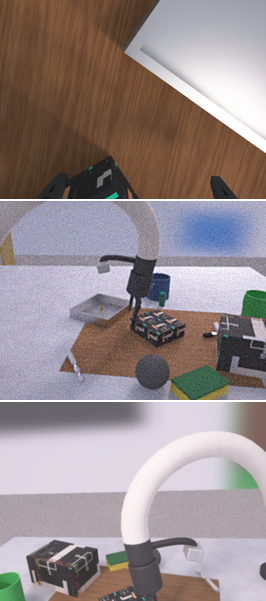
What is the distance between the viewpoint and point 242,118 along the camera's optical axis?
17.5 centimetres

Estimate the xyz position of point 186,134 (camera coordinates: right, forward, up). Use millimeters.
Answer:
(31, 178, -20)

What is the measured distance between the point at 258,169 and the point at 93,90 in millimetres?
109

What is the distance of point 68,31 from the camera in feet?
0.531

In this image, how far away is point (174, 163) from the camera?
0.181 m

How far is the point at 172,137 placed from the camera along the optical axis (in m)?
0.178

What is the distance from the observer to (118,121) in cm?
17.3

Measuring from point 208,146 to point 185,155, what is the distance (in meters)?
0.014

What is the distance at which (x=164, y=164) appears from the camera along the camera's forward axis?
0.181 metres

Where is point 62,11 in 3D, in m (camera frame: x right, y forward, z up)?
(-0.035, 0.160, 0.044)

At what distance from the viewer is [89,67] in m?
0.166

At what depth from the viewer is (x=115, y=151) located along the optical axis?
177 millimetres

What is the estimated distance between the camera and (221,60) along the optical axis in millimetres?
167

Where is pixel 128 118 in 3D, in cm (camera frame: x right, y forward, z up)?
(-0.2, 17.3, -1.1)
